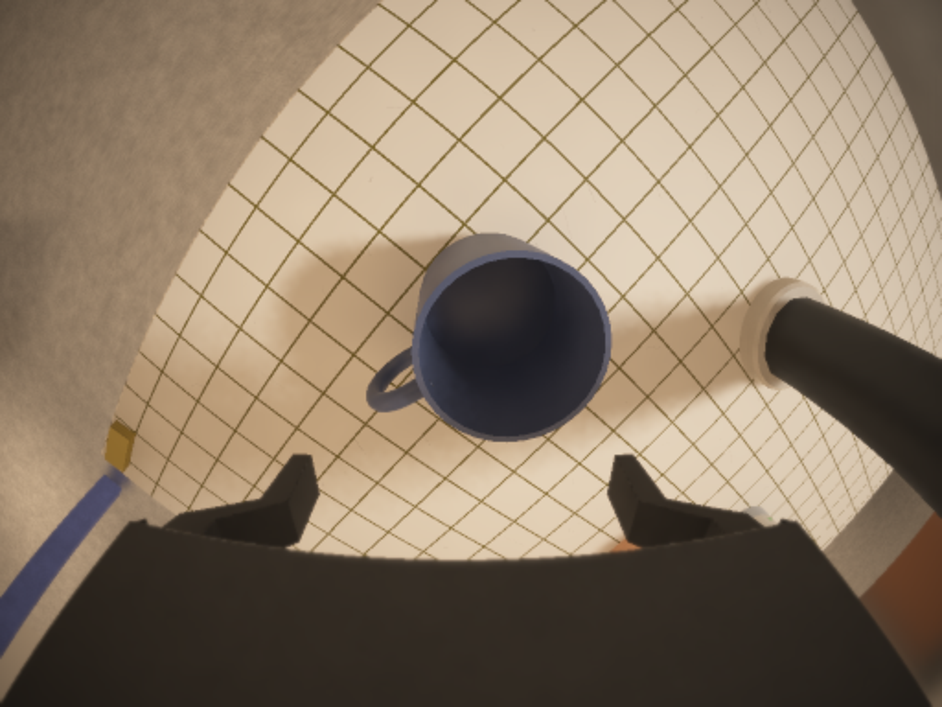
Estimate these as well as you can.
Query: What is the forward (approach-axis) distance from the jaw tips to the block seen at <120, 446>, in centimetres?
Result: about 13.6 cm
Query: How far is it, along the gripper's heading, from the fingertips to the mug, in centimetres?
Result: about 16.3 cm
Query: How far do you have to raise or lower the gripper, in its own frame, to point straight at the spot at <630, 74>, in centimetres?
Result: 15.9 cm up
